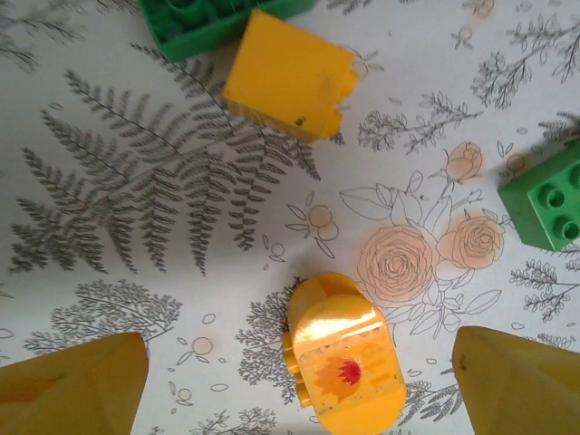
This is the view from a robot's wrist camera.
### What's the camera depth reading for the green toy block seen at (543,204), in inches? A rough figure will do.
6 inches.

